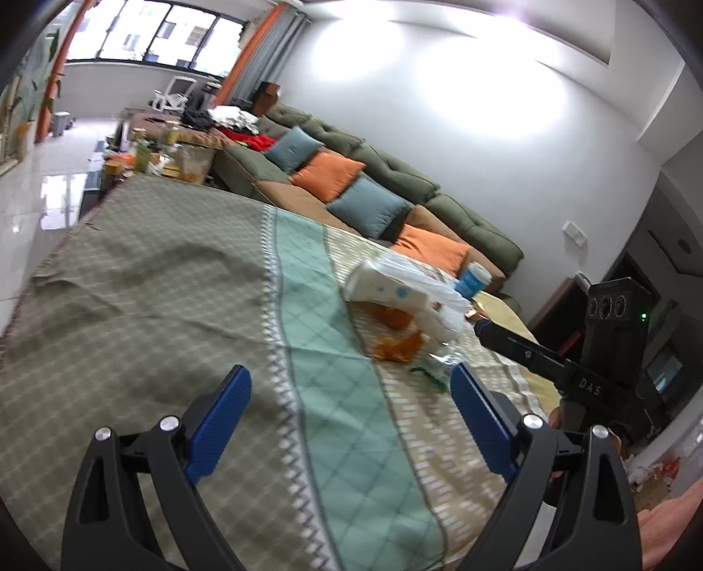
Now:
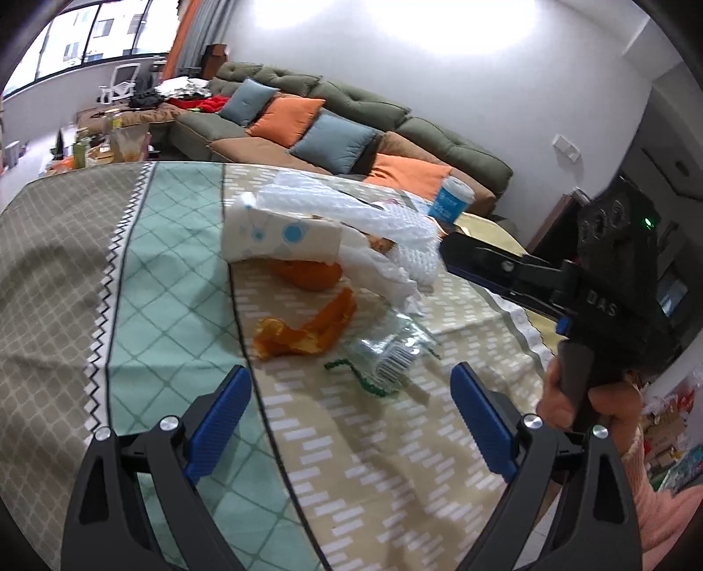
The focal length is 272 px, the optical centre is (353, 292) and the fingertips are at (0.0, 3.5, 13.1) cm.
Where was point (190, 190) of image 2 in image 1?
[305, 240]
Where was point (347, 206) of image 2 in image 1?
[431, 282]
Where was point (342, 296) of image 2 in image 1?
[416, 334]
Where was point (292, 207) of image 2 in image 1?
[400, 276]
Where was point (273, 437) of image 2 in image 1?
[389, 400]
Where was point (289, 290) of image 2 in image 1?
[382, 325]
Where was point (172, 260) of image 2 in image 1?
[312, 290]
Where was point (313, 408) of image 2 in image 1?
[406, 389]
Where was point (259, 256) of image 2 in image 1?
[374, 301]
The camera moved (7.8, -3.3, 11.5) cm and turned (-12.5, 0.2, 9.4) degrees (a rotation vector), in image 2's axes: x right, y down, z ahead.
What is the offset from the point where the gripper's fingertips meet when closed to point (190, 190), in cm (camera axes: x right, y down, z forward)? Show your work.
Match in image 1: (305, 240)
Lens distortion: too large to triangulate
Depth ≈ 21.5 cm
Right of the camera ≈ -15.8 cm
Down from the camera ≈ -9.9 cm
Offset = (right, down, depth) - fingertips = (-15.8, -9.9, 21.5) - (0.0, 3.5, 13.1) = (-15.8, -13.4, 8.4) cm
Would closing now pinch that exact spot? no
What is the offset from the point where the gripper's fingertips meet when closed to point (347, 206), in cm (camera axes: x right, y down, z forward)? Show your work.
Match in image 1: (431, 282)
Lens distortion: small
Corrected for the turn = (431, 282) rotated by (12.5, -0.2, -9.4) degrees = (425, 208)
Shift in x = 425 - 347 = 78 px
Pixels from centre = 425 - 353 = 72 px
Depth = (focal length × move right - pixels from centre × move ahead) / shift = (272 × 7.8 - 72 × 11.5) / 78 = (2121.6 - 828) / 78 = 1293.6 / 78 = 16.6 cm
Right of the camera ≈ -0.3 cm
Down from the camera ≈ -5.4 cm
Offset = (right, down, depth) - fingertips = (-0.3, -5.4, 16.6) - (0.0, 3.5, 13.1) = (-0.3, -8.9, 3.5) cm
Would closing now pinch that exact spot? no
